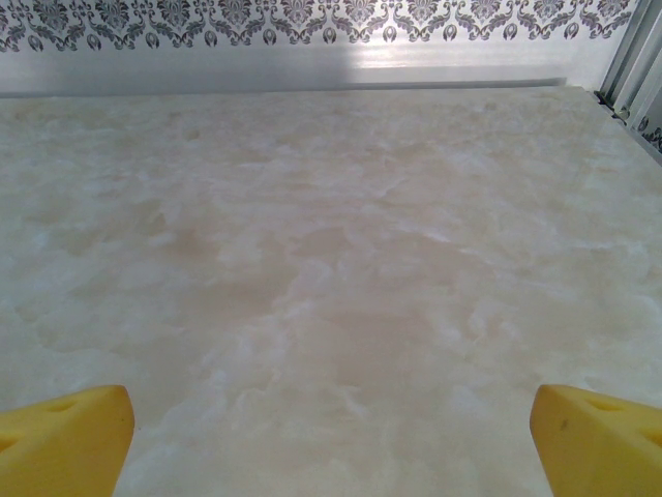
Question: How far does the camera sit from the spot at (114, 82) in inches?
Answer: 17.0 in or so.

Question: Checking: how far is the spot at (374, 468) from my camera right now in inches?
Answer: Somewhere near 6.4 in.

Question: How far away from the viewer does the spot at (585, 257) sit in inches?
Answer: It's 9.5 in away.

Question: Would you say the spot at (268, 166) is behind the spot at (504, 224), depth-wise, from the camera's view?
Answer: Yes.

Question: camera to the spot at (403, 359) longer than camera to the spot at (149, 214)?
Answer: No.

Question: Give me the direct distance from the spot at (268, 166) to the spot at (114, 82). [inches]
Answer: Somewhere around 9.6 in.

